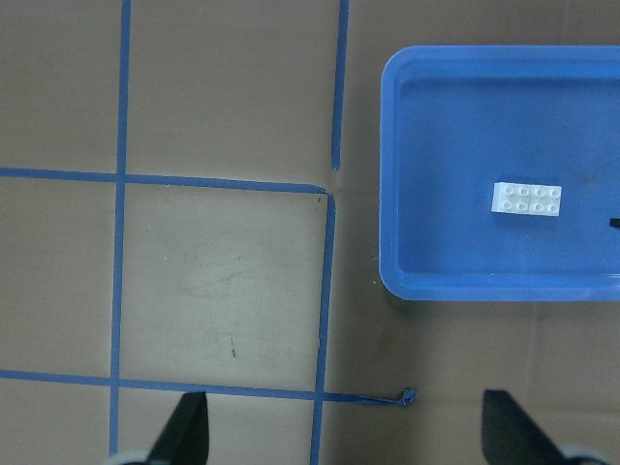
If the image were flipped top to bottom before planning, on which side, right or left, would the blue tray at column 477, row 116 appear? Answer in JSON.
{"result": "right"}
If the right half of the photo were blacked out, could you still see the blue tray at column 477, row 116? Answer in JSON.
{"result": "no"}
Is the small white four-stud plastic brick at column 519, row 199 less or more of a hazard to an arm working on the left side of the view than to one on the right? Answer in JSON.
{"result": "less"}
